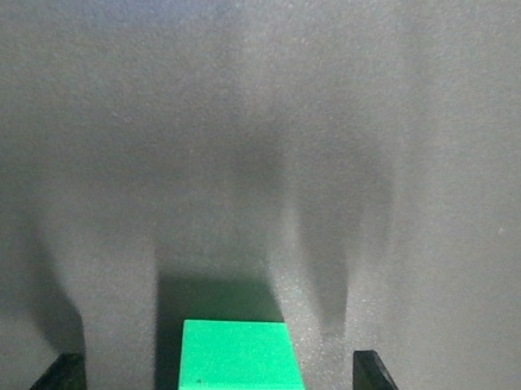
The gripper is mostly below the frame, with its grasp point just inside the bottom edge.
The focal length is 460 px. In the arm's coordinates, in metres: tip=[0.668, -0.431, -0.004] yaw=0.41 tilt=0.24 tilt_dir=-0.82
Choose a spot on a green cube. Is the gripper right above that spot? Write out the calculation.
Green cube: at (242, 388)
Going straight down, the gripper lands at: (221, 382)
Offset right in the picture ≈ 0.005 m
Offset up in the picture ≈ 0.025 m
Picture right, in the arm's axes = (cos(yaw), sin(yaw)) = (cos(0.41), sin(0.41)) = (0.917, 0.399)
Picture up, in the arm's axes = (-sin(yaw), cos(yaw)) = (-0.399, 0.917)
Move = offset right × picture right + offset up × picture up = 0.005 × (0.917, 0.399) + 0.025 × (-0.399, 0.917) = (-0.005, 0.025) m
Goal = tip + move = (0.668, -0.431) + (-0.005, 0.025) = (0.663, -0.406) m
Length of the move = √((-0.005)² + 0.025²) = 0.025 m
Lined up (within 0.02 m)? 0.025 ≥ 0.02, so no
